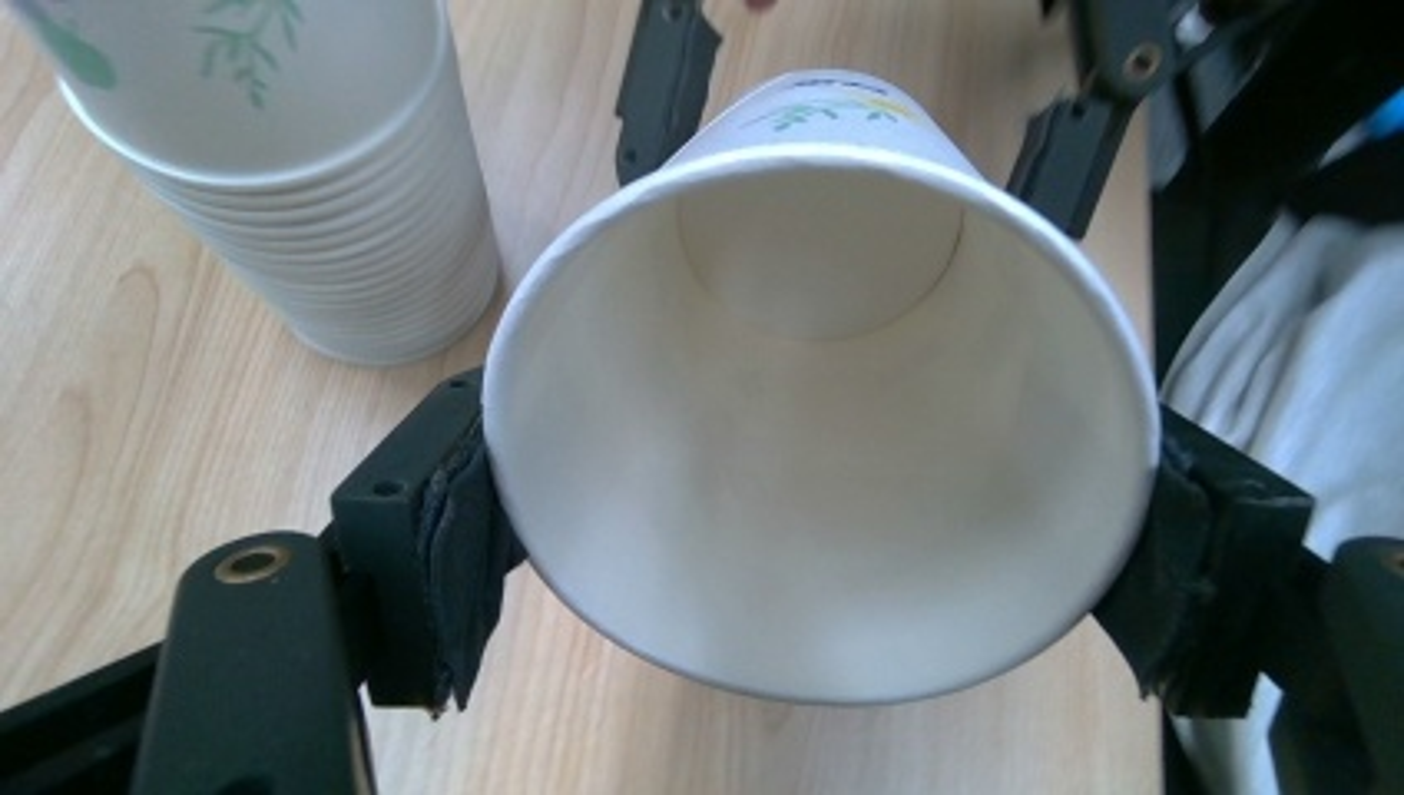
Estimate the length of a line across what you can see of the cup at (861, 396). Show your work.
Physical span ≈ 6.7 cm
Edges: (577, 610), (1069, 240)
Span in the image = √((1069 - 577)² + (610 - 240)²) = 616 px
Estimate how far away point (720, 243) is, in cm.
14.8
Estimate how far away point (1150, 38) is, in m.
0.118
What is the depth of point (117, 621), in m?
0.197
